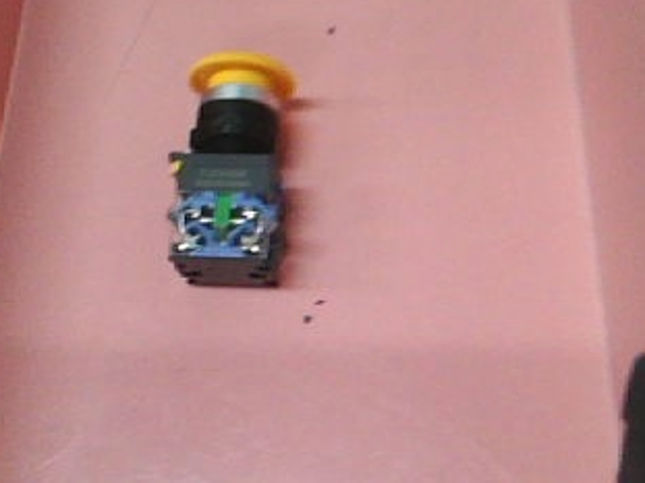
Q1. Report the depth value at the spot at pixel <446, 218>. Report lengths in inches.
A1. 14.2 in

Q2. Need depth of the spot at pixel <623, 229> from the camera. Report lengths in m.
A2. 0.314 m

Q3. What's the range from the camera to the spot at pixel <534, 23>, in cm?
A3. 39.0 cm

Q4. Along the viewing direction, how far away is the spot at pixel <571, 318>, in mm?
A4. 341 mm

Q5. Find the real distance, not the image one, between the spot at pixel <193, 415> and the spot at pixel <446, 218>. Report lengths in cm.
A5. 11.0 cm

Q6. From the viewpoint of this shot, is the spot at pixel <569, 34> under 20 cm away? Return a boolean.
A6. false

